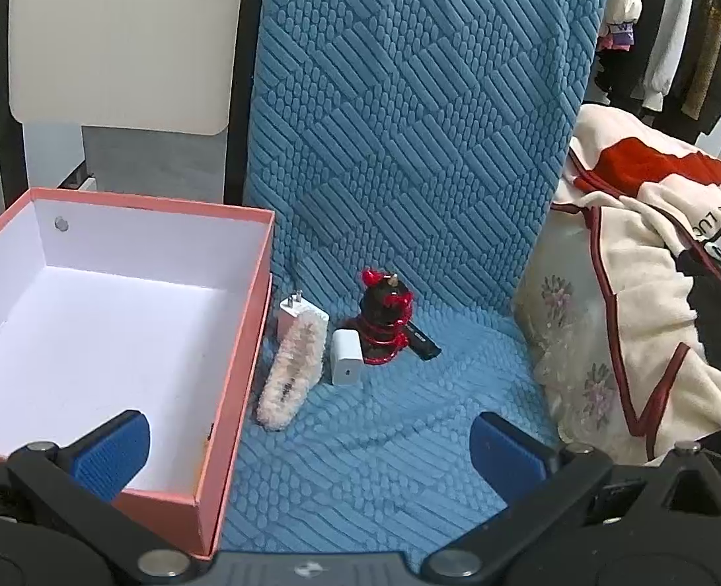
Estimate how far from the lens the surface at x=430, y=410 is. Report lengths in cm. -> Close to 50 centimeters.
How far would I have to move to get from the surface at x=646, y=320 to the surface at x=39, y=211 in a straight line? Report lengths in cm. -> About 69 centimeters apart.
For this image, determine the depth of the surface at x=456, y=356. Report lengths in cm. -> 58 centimeters or so.
